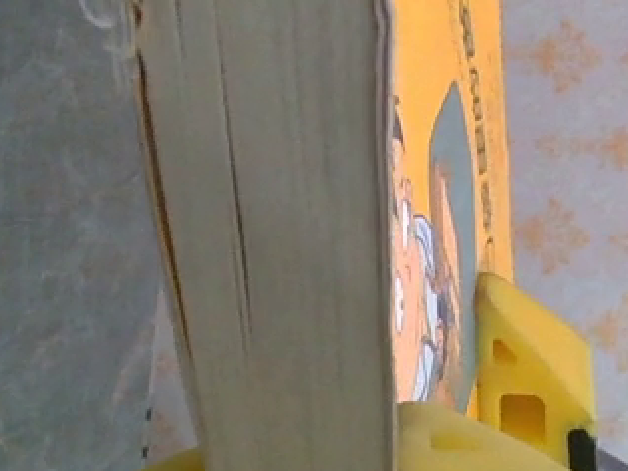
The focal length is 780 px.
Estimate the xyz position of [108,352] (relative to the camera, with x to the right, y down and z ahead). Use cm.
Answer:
(-13.2, 7.5, 51.2)

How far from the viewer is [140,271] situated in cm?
54.5

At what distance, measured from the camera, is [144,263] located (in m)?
0.551

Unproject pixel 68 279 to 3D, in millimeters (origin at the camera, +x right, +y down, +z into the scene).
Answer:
(-141, 24, 452)

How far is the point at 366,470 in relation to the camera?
6.0cm

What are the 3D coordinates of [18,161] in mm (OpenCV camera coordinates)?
(-149, -37, 392)

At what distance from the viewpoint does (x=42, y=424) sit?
0.445m

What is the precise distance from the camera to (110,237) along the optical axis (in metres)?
0.496

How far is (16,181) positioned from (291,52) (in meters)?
0.372

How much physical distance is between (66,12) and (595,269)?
1.395ft

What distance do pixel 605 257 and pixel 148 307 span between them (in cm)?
34.7

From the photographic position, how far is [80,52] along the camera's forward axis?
1.423 feet

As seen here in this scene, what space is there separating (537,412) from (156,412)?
50.5cm

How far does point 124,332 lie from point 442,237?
0.417 m

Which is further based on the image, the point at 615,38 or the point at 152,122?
the point at 615,38

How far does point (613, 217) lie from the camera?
0.600 metres

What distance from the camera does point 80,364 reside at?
0.478m

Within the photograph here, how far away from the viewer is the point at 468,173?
0.171 metres

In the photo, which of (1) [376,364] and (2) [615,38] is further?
(2) [615,38]
